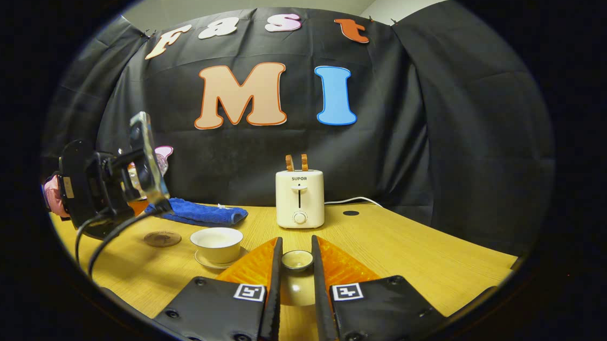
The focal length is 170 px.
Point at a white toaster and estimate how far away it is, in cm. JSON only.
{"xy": [299, 193], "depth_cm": 42.1}
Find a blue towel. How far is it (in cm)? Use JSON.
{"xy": [194, 214], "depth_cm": 40.9}
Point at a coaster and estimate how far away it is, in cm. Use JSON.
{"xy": [213, 265], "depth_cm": 20.3}
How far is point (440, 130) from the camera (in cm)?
52.0
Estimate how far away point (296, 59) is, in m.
0.67
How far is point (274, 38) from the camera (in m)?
0.67
